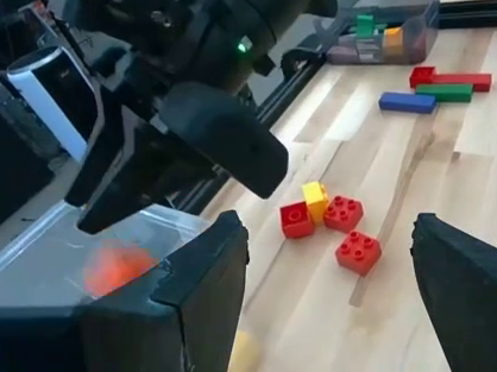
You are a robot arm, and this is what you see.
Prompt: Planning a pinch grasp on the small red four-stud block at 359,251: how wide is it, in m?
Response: 0.036m

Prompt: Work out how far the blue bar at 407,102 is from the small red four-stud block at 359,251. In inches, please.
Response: 10.0in

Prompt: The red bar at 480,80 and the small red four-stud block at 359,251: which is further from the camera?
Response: the red bar

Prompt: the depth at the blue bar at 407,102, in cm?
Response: 53.1cm

